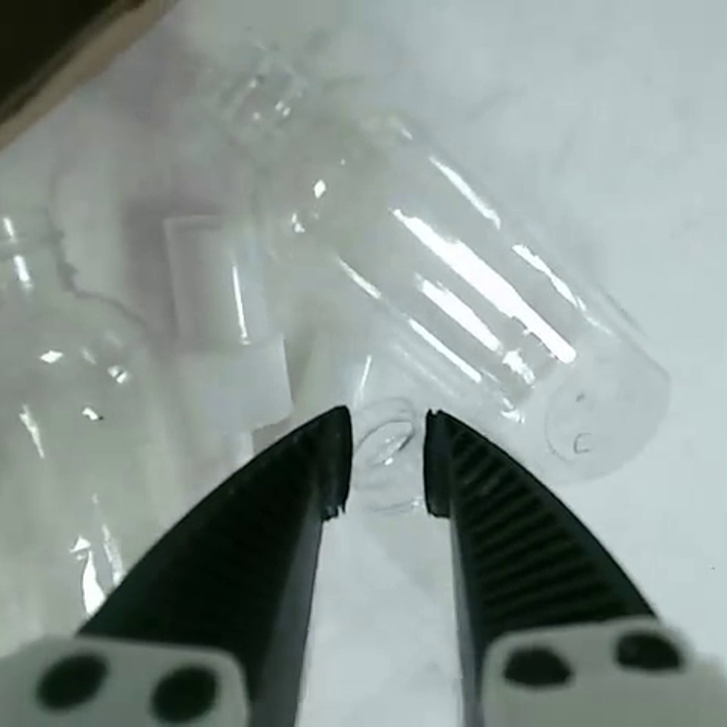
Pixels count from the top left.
distant one of the bottle at (x=383, y=230), the cardboard box at (x=6, y=59): bottle
the bottle at (x=383, y=230) estimated length (cm): 16.2
